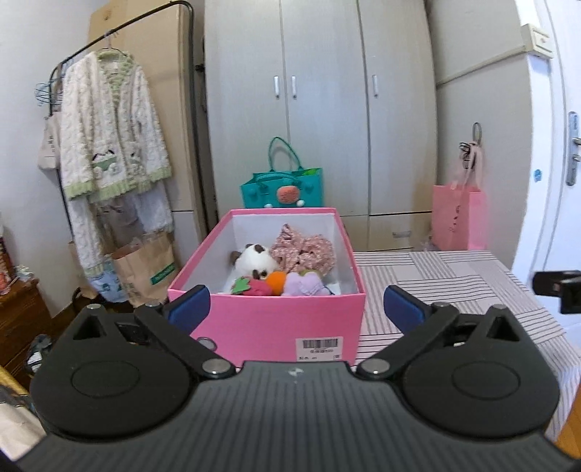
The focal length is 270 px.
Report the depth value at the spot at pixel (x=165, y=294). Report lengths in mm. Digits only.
1183

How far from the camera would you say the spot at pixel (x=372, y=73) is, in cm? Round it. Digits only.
102

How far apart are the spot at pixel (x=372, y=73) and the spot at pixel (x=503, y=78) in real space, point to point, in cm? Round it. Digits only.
59

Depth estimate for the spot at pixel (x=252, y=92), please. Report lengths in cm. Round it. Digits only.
105

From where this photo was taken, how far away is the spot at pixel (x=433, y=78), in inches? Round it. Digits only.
40

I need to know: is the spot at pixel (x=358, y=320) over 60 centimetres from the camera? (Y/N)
N

